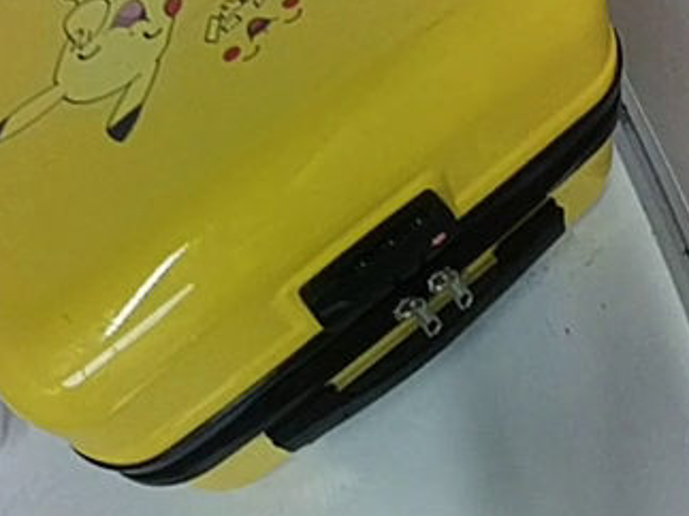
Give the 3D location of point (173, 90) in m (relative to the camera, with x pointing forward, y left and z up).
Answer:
(0.358, 0.086, 0.084)

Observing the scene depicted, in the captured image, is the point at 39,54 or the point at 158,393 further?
the point at 39,54

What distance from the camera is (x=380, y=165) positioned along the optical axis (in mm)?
326

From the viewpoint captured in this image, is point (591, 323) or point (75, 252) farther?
point (591, 323)

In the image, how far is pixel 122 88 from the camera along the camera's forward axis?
37.4 centimetres

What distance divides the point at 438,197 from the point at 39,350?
199 mm

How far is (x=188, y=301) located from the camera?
12.68 inches

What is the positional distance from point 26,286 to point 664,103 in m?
0.42

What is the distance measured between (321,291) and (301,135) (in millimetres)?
72

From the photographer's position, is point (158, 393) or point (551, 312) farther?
point (551, 312)

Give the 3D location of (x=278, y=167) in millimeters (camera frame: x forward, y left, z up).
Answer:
(320, 29, 40)

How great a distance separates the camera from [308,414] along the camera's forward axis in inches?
16.08

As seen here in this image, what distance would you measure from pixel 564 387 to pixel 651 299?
0.09 m

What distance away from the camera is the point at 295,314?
0.35 meters

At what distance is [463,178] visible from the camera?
35.1 cm

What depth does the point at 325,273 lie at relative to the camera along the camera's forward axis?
33.9 cm

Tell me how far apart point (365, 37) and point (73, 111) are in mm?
169

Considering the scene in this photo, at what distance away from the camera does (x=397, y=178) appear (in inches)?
13.02

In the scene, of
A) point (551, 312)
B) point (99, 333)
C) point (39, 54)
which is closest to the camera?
point (99, 333)

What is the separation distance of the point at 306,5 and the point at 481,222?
0.467ft

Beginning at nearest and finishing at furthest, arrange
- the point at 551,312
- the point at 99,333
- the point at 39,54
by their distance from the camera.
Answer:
the point at 99,333 → the point at 39,54 → the point at 551,312

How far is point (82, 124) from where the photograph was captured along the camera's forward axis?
37.2 cm

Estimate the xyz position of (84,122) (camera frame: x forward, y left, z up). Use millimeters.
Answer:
(373, 140, 72)
